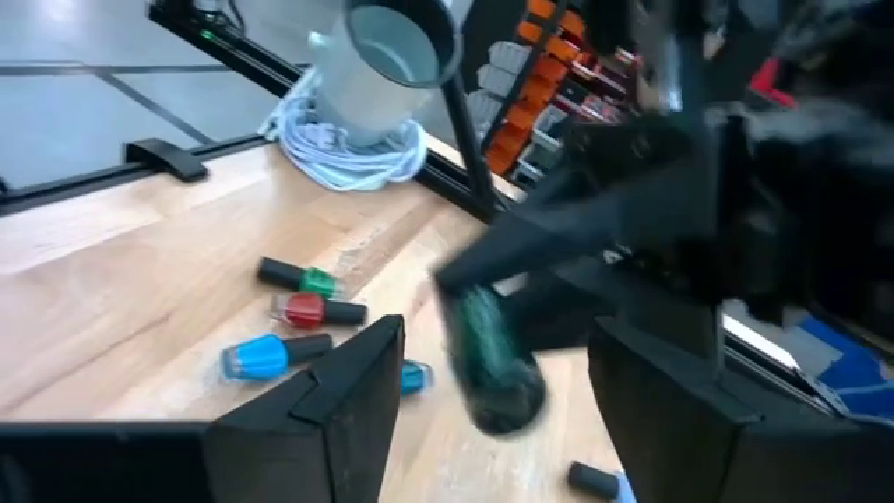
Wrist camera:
**Is the teal bottle @ (489, 355) inside 2.3 cm of the manipulator's finger tips? (Y/N)**
Y

